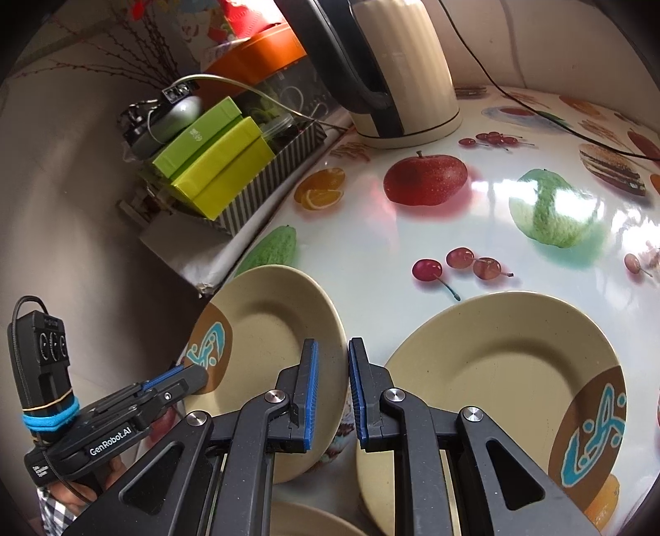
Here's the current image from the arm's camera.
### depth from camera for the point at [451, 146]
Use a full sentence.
The z-distance from the camera to the point at [451, 146] is 0.230 m.

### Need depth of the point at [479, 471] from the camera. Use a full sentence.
Looking through the camera, the point at [479, 471] is about 0.039 m away.

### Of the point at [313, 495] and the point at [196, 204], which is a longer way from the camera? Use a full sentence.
Of the point at [313, 495] and the point at [196, 204], the one farther from the camera is the point at [196, 204].

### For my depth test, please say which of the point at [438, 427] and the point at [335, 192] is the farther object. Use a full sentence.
Of the point at [438, 427] and the point at [335, 192], the camera is farther from the point at [335, 192].

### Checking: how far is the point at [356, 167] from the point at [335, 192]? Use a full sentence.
Measured in 3D, the distance from the point at [356, 167] to the point at [335, 192] is 0.045 m.

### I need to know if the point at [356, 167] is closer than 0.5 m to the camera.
Yes

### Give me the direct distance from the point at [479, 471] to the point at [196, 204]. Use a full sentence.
In the real scene, the point at [479, 471] and the point at [196, 204] are separated by 0.376 m, point to point.

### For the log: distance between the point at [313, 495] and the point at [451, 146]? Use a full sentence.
Between the point at [313, 495] and the point at [451, 146], the distance is 0.329 m.

